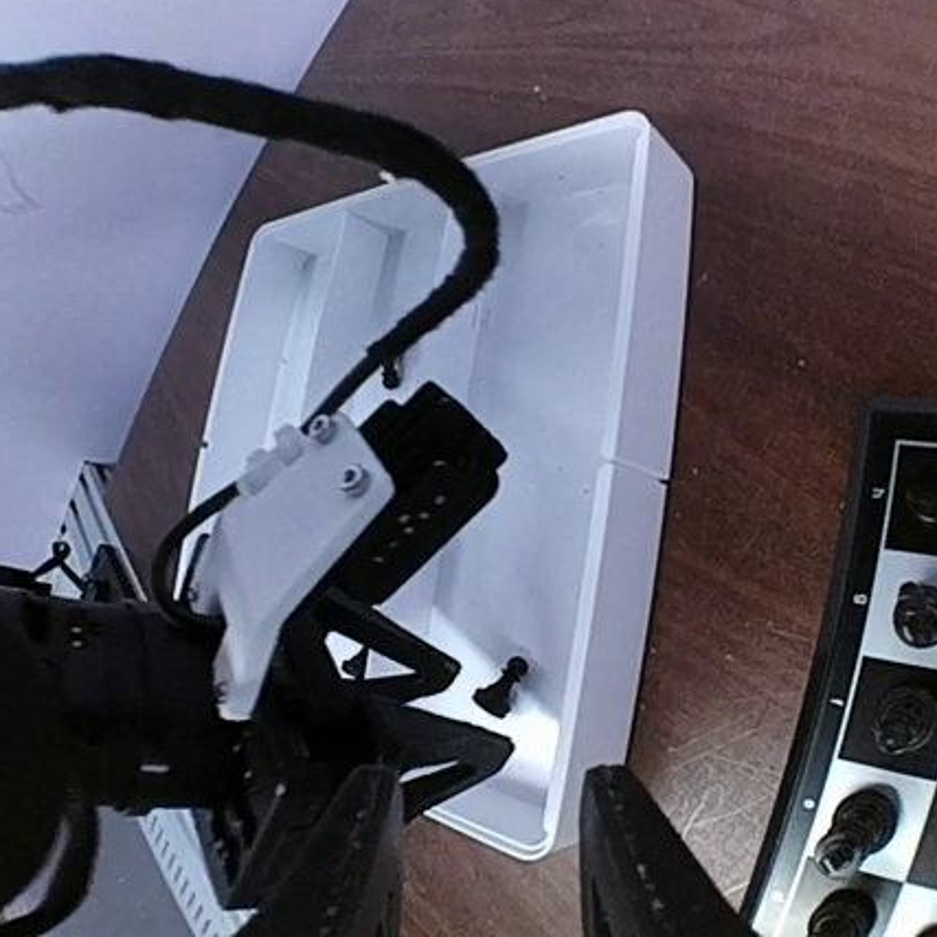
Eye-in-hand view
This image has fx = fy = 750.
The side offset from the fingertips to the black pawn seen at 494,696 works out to 0.4 cm right.
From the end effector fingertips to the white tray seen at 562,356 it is 22.9 cm.
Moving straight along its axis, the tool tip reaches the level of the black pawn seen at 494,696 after 14.2 cm.
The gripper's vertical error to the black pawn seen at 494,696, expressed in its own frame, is 12.5 cm down.
